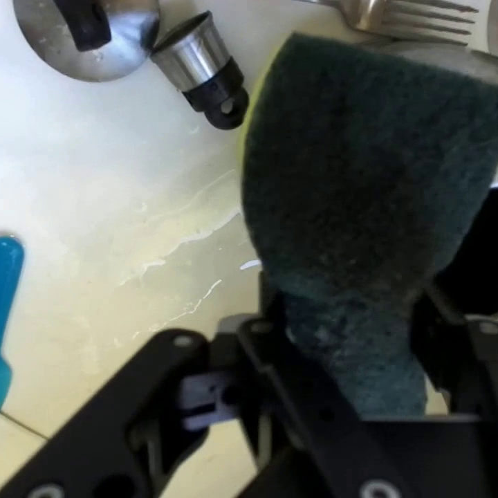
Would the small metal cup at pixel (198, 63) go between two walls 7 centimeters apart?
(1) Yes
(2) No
(1)
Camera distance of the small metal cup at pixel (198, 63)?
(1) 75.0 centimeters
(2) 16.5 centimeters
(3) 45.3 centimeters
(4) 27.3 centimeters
(4)
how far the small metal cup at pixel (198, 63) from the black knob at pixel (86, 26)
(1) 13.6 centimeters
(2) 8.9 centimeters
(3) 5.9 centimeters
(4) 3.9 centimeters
(3)
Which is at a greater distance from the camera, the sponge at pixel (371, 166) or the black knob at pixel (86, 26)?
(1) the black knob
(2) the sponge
(1)
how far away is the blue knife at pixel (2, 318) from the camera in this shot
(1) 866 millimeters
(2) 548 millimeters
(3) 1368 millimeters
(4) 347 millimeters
(4)
